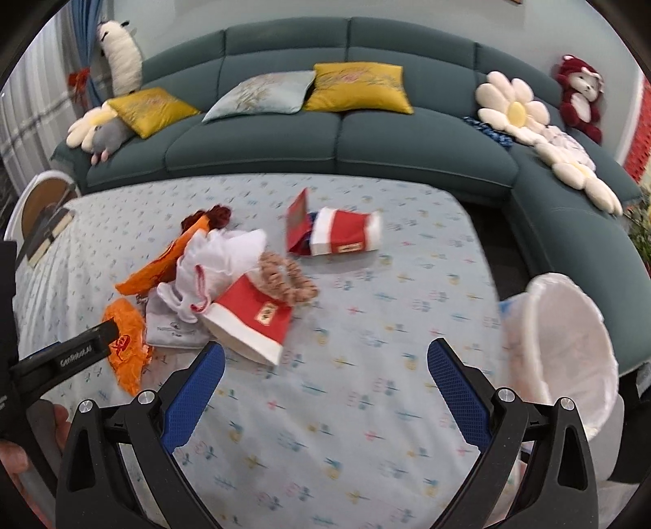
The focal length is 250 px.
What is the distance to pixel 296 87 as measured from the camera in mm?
836

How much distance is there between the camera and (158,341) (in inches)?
8.53

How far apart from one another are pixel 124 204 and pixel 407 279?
62.5 cm

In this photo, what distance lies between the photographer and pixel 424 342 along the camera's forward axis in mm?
255

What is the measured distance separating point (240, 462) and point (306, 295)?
184mm

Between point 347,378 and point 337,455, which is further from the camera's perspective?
point 347,378

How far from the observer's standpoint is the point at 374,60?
0.914 metres

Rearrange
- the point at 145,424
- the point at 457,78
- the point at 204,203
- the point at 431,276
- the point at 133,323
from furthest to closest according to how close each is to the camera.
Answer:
the point at 457,78, the point at 204,203, the point at 431,276, the point at 133,323, the point at 145,424

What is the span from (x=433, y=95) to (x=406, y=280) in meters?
1.186

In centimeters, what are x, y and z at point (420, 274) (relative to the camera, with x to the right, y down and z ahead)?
(12.0, 0.1, 31.2)

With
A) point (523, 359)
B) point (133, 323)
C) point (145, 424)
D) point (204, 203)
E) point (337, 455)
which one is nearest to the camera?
point (145, 424)

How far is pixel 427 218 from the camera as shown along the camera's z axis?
382mm

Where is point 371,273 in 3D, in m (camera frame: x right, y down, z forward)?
(0.056, -0.001, 0.314)

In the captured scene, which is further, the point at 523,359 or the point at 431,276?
the point at 431,276

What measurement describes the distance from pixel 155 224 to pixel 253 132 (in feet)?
1.844

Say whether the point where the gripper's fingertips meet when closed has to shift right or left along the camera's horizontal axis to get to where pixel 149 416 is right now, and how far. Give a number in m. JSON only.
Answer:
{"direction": "left", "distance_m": 0.058}

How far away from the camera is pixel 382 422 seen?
204 millimetres

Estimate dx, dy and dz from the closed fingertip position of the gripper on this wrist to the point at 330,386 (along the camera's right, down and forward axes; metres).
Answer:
(0.003, 0.072, 0.099)

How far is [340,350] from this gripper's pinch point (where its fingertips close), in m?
0.131

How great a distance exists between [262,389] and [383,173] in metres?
0.765

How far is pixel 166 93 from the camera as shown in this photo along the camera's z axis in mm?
952

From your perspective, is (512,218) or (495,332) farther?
(512,218)

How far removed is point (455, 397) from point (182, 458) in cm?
25.3

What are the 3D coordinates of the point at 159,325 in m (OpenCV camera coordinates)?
(-0.188, 0.057, 0.234)

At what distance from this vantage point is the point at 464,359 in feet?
0.780

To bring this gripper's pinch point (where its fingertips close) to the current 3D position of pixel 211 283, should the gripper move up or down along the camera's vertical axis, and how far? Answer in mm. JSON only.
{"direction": "up", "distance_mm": 26}

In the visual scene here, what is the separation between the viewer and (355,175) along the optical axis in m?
0.817
